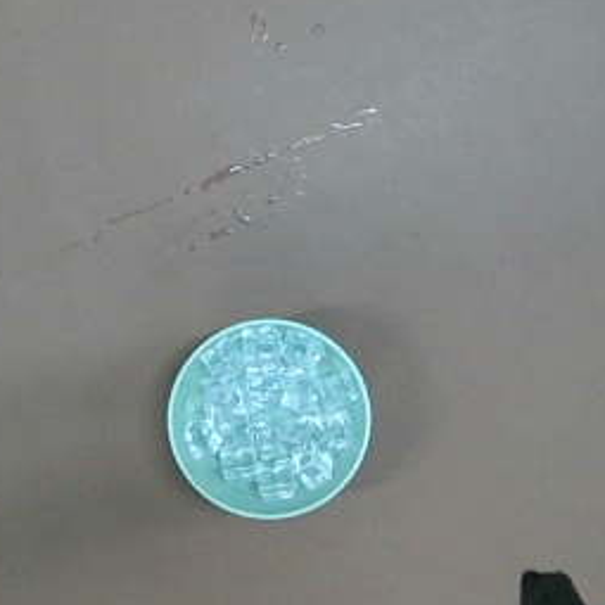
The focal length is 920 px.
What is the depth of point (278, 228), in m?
0.652
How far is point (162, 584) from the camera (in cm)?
66.7
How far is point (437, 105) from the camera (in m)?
0.650
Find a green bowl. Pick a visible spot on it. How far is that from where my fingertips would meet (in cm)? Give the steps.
Where the fingertips would meet: pixel (250, 589), depth ≈ 16.4 cm
Green bowl: pixel (240, 499), depth ≈ 62.3 cm
Forward = object depth - fingertip depth = 62.3 - 16.4 = 45.9 cm
Right of the fingertips ≈ -3.7 cm
Down from the fingertips ≈ 10.6 cm
Total distance = √(forward² + right² + down²) = √(45.9² + (-3.7)² + 10.6²) = 47.3 cm
